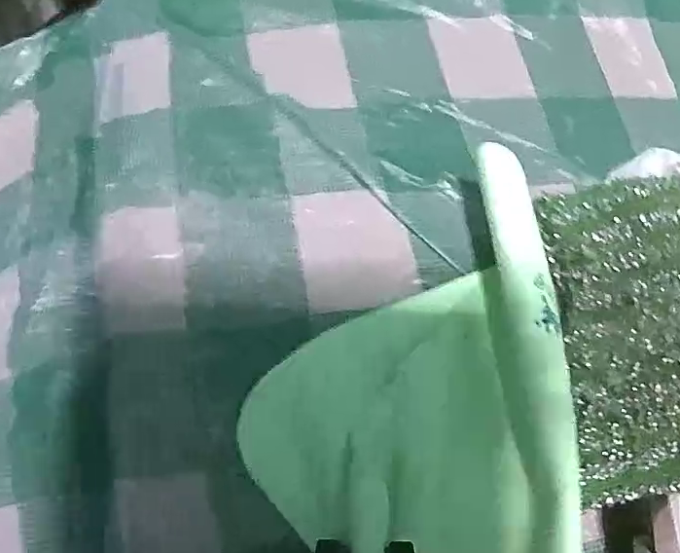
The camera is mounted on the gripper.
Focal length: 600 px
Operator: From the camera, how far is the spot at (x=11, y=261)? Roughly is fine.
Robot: 0.16 meters
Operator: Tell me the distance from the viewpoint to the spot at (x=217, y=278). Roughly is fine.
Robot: 0.15 meters
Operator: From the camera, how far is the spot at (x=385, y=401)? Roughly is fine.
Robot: 0.13 meters
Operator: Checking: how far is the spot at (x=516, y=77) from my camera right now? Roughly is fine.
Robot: 0.19 meters
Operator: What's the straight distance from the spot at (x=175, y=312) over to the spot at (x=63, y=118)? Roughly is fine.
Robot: 0.09 meters
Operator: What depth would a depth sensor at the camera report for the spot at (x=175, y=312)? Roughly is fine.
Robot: 0.14 meters
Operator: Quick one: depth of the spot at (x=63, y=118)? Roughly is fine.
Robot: 0.17 meters
